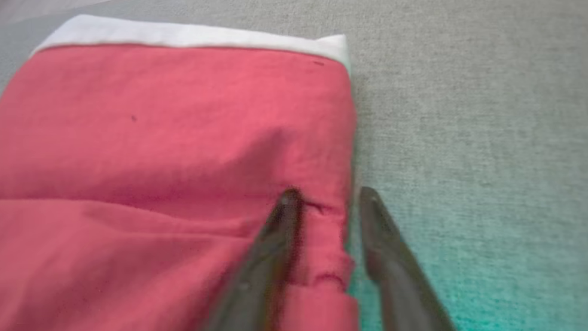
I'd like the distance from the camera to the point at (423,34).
Estimated at 150 millimetres.
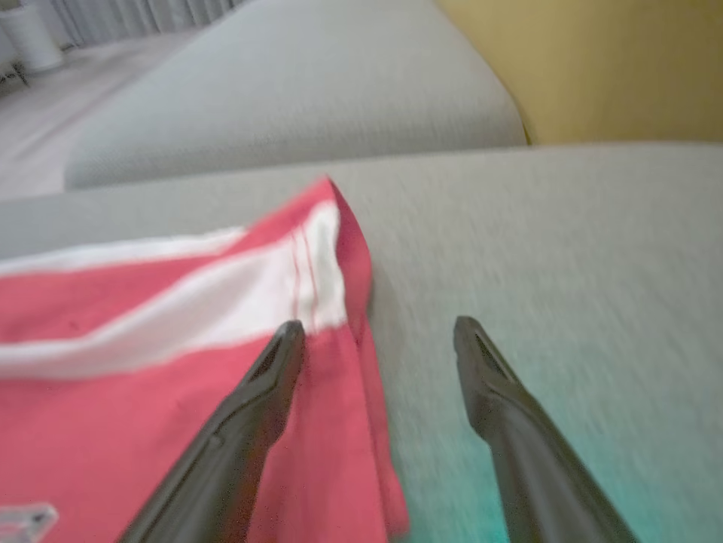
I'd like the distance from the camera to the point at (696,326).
Estimated at 122 millimetres.
